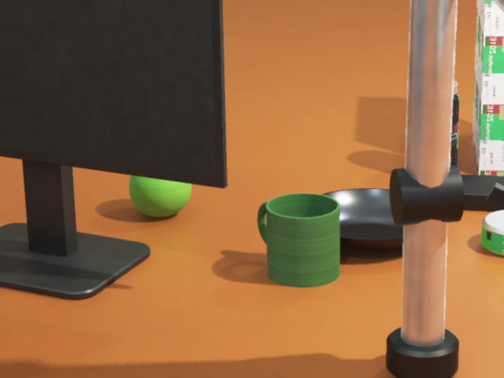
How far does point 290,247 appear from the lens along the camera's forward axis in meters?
1.63

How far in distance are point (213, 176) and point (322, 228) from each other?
0.474 feet

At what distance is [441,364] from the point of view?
1.40 metres

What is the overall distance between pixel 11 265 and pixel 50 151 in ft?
0.49

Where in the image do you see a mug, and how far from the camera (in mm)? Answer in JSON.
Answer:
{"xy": [302, 239], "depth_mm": 1619}

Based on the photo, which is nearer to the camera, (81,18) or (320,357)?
(320,357)

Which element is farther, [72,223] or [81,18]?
[72,223]

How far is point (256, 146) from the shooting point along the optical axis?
7.051ft

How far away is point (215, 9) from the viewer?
1509 millimetres

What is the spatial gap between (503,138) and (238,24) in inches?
41.69

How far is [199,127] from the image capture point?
156.3cm

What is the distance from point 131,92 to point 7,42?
170 millimetres

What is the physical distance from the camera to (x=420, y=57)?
1305mm

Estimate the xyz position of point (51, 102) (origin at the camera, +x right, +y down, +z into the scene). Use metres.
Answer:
(-0.233, -0.100, 1.641)

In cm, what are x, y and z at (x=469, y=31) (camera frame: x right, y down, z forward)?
(43.8, -31.7, 283.3)

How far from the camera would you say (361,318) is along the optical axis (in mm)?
1557

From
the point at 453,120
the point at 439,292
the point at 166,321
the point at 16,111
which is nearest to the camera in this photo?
the point at 439,292

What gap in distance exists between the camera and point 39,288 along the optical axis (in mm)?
1631
